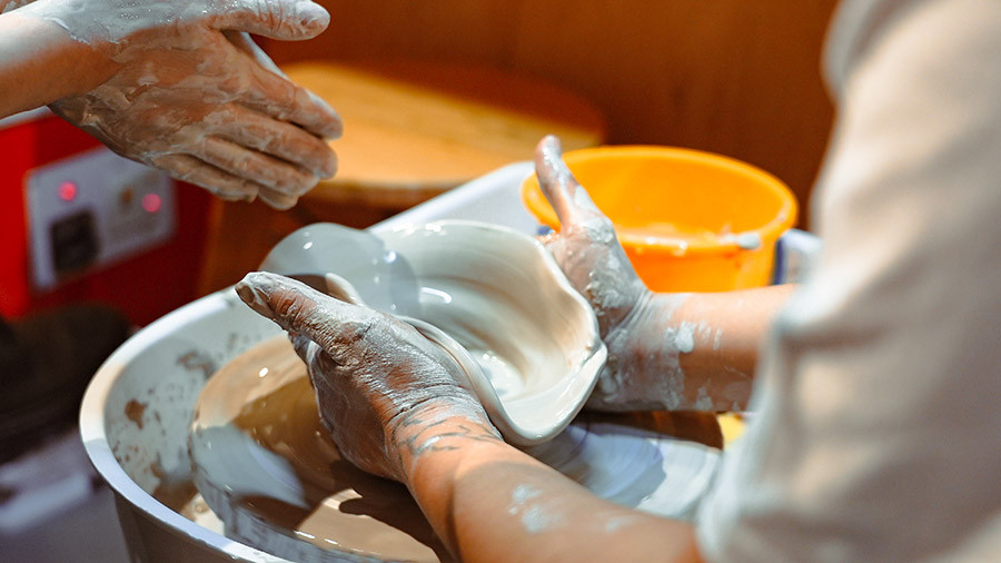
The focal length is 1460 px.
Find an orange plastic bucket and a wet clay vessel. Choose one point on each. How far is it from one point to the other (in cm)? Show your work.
Orange plastic bucket: at (682, 213), depth ≈ 111.2 cm
Wet clay vessel: at (472, 310), depth ≈ 87.7 cm
Offset across the image ≈ 17.1 cm
Depth offset = 111.2 − 87.7 = 23.5 cm
Distance = √(offset across the image² + depth offset²) = √(17.1² + 23.5²) = 29.1 cm
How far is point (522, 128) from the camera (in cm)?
138.5
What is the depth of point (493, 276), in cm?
87.2
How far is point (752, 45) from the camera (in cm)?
141.2
